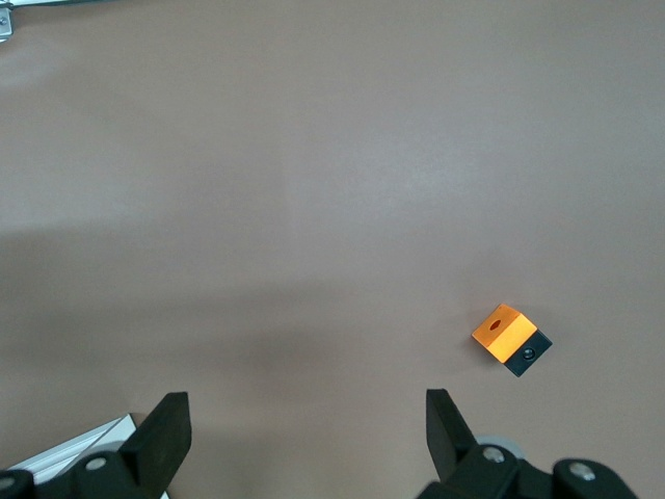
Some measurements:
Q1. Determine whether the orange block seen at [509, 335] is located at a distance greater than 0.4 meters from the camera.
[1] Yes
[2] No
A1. [1]

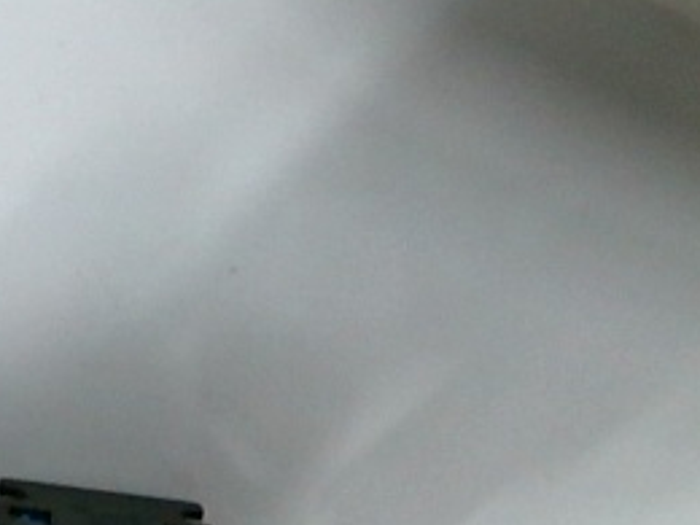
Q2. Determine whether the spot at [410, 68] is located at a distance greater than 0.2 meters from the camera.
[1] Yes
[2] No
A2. [2]

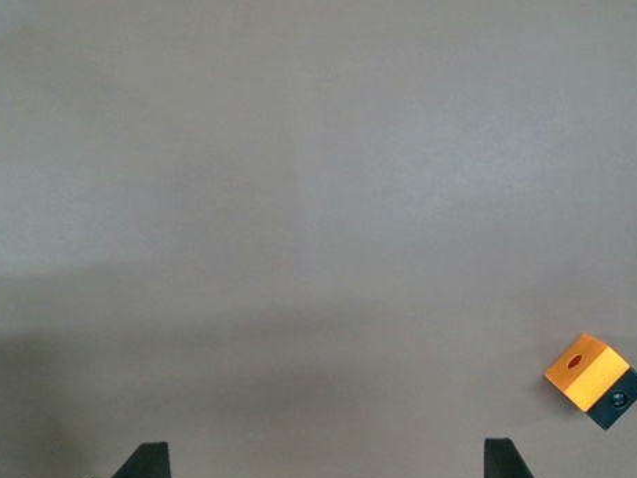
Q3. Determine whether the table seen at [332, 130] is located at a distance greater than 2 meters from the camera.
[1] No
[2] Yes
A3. [1]

